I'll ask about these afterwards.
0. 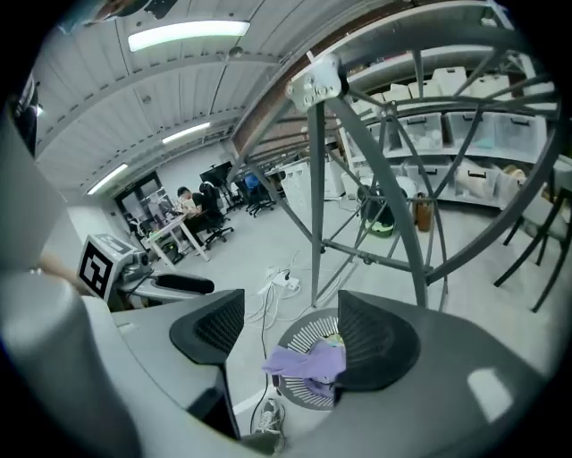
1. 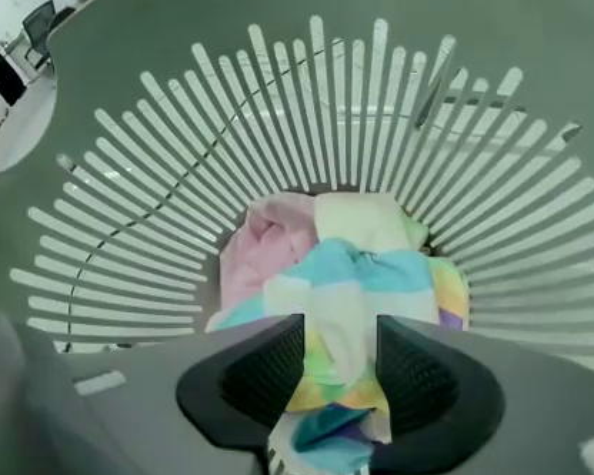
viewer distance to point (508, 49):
4 centimetres
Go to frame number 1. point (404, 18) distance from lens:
7 centimetres
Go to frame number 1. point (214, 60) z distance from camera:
12 centimetres
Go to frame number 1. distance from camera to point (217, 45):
11 centimetres
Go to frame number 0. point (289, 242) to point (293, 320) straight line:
87 centimetres
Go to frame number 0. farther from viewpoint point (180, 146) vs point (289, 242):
point (180, 146)
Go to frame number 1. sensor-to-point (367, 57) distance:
9 centimetres
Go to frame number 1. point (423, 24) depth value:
6 centimetres
